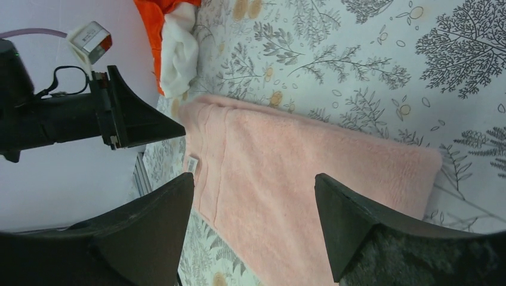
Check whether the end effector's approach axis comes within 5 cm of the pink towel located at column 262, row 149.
No.
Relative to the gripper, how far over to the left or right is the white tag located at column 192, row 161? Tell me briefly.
I'd say 10.4 cm left.
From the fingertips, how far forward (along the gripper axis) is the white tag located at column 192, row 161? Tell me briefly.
I'd say 17.1 cm.
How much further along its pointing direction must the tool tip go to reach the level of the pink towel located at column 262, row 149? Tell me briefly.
Still 10.1 cm.
